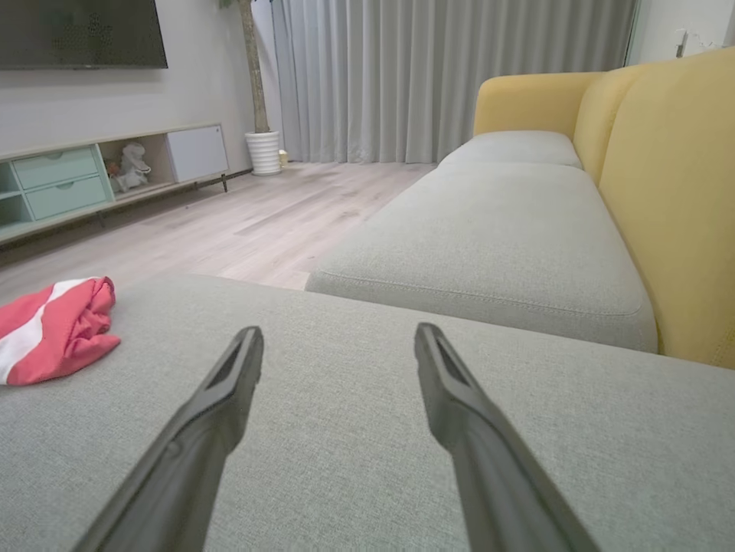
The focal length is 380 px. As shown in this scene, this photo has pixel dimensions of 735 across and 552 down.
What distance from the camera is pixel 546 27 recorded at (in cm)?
311.2

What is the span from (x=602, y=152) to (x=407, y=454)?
1523 millimetres

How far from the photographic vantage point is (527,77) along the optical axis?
8.361 ft

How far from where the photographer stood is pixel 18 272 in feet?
5.249

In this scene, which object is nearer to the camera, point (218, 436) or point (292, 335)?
point (218, 436)

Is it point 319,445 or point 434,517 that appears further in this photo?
point 319,445

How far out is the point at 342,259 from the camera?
2.313 ft

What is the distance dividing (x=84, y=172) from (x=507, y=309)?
7.474 feet

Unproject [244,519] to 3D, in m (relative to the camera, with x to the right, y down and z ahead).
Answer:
(-0.077, 0.154, 0.220)

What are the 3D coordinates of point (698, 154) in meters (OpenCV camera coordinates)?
(0.489, -0.179, 0.597)

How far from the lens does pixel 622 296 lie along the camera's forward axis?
1.867 ft

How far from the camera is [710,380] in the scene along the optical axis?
351mm

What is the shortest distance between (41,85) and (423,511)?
278.6cm

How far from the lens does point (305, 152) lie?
13.761 ft

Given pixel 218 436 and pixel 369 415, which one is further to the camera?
pixel 369 415

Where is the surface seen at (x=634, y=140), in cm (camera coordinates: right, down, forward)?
(65.2, -33.0, 99.2)

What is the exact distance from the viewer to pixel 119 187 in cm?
231.7

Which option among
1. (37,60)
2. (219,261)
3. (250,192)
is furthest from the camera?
(250,192)

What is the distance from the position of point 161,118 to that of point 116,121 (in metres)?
0.367

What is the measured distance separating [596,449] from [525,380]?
8.0cm

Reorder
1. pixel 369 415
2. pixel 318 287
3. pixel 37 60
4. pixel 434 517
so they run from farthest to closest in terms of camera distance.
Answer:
1. pixel 37 60
2. pixel 318 287
3. pixel 369 415
4. pixel 434 517

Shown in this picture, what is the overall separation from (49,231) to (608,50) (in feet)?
13.467

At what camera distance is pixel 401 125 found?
375.2cm
